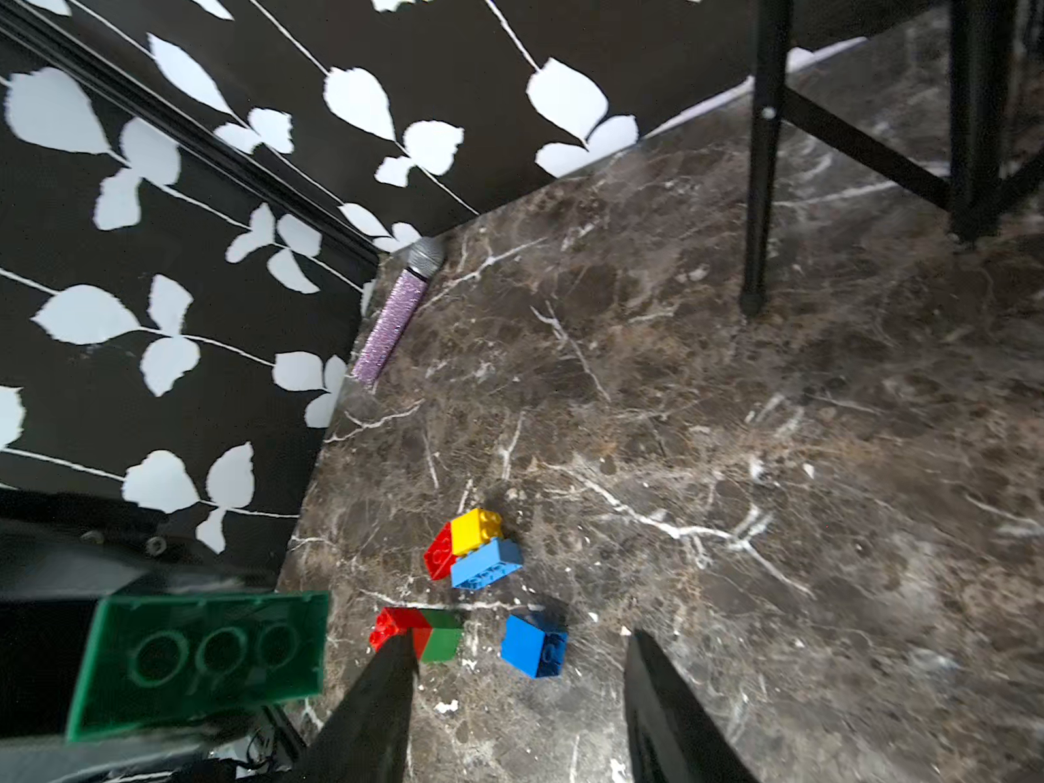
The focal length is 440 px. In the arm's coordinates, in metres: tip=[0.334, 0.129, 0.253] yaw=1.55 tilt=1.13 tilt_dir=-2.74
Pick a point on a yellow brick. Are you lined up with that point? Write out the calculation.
Yellow brick: pixel (474, 526)
Where the gripper would land, going straight down: (783, 665)
Error right in the picture ≈ -0.230 m
Error up in the picture ≈ 0.106 m
Picture right, in the arm's axes = (cos(yaw), sin(yaw)) = (cos(1.55), sin(1.55)) = (0.021, 1.000)
Picture up, in the arm's axes = (-sin(yaw), cos(yaw)) = (-1.000, 0.021)
Move = error right × picture right + error up × picture up = -0.230 × (0.021, 1.000) + 0.106 × (-1.000, 0.021) = (-0.111, -0.228) m
Target = tip + move = (0.334, 0.129) + (-0.111, -0.228) = (0.223, -0.099) m
Length of the move = √((-0.111)² + (-0.228)²) = 0.254 m
Lined up (within 0.02 m)? 0.254 ≥ 0.02, so no
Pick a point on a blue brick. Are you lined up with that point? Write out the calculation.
Blue brick: pixel (492, 561)
Where the gripper would land, going straight down: (783, 665)
Error right in the picture ≈ -0.207 m
Error up in the picture ≈ 0.073 m
Picture right, in the arm's axes = (cos(yaw), sin(yaw)) = (cos(1.55), sin(1.55)) = (0.021, 1.000)
Picture up, in the arm's axes = (-sin(yaw), cos(yaw)) = (-1.000, 0.021)
Move = error right × picture right + error up × picture up = -0.207 × (0.021, 1.000) + 0.073 × (-1.000, 0.021) = (-0.077, -0.205) m
Target = tip + move = (0.334, 0.129) + (-0.077, -0.205) = (0.257, -0.076) m
Length of the move = √((-0.077)² + (-0.205)²) = 0.219 m
Lined up (within 0.02 m)? 0.219 ≥ 0.02, so no
